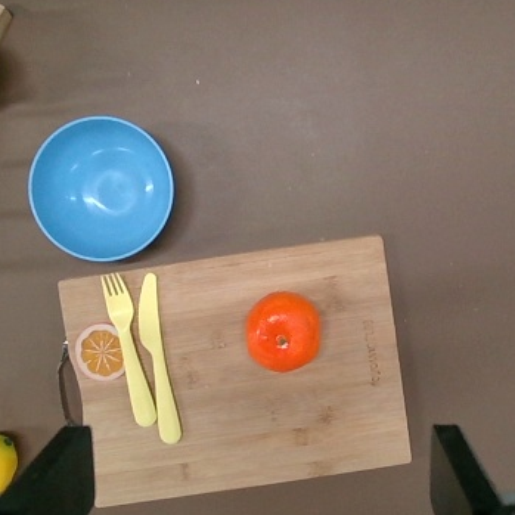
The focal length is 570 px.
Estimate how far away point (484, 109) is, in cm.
58.6
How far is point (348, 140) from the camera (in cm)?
58.5
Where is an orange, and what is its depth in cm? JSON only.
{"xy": [99, 359], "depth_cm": 57.4}
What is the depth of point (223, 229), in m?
0.587
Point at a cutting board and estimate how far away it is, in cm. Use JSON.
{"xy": [260, 428], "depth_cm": 58.1}
